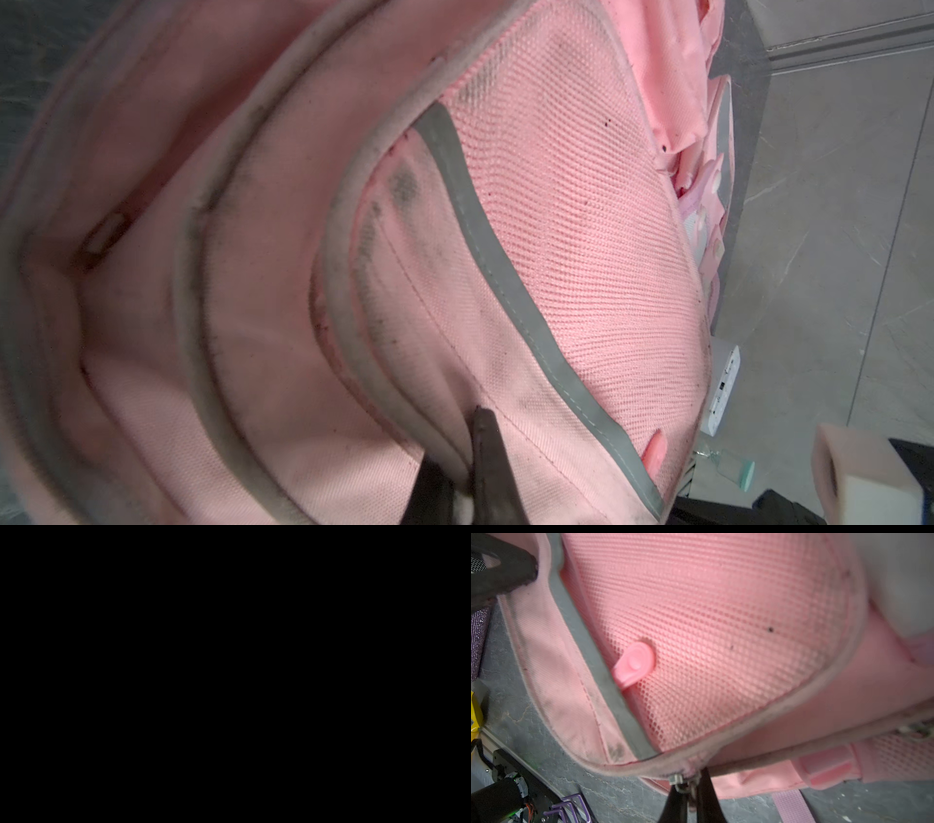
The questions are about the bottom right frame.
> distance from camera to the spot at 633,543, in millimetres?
Around 78mm.
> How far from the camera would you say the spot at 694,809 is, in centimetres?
The depth is 6.6cm.
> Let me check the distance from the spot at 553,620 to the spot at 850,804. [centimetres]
About 25.9cm apart.
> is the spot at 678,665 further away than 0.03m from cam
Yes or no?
yes
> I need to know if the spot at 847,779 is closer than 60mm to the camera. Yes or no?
no
